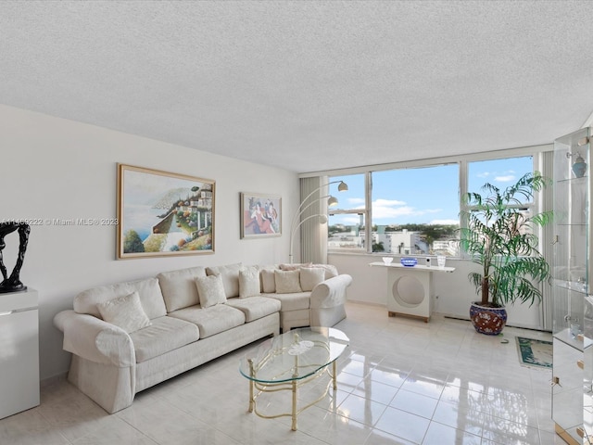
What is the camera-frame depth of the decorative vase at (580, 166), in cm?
209.4
